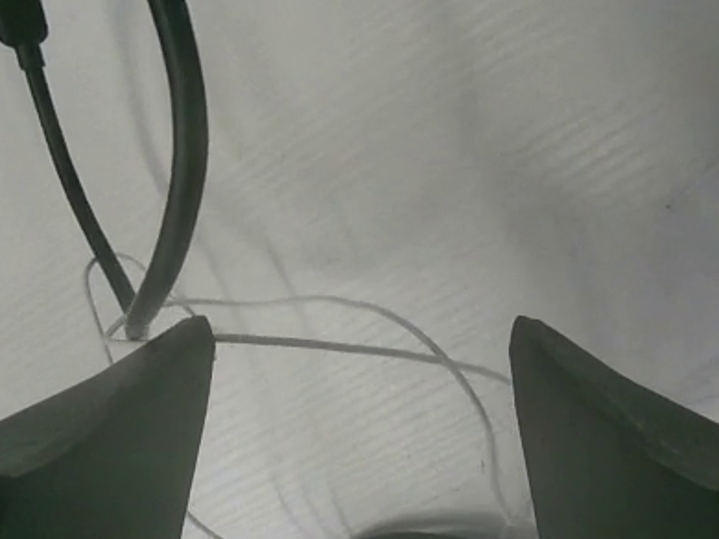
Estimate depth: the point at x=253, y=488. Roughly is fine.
27 cm from the camera.
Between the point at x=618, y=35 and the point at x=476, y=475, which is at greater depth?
The point at x=476, y=475 lies farther out.
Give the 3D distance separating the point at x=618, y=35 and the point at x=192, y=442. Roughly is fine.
16 cm
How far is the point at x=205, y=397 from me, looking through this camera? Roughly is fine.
Its depth is about 15 cm.
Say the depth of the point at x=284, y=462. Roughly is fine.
27 cm or so.
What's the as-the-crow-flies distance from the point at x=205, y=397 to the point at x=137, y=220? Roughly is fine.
About 15 cm, straight-line.
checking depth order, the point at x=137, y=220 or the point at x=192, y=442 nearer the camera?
Looks like the point at x=192, y=442.
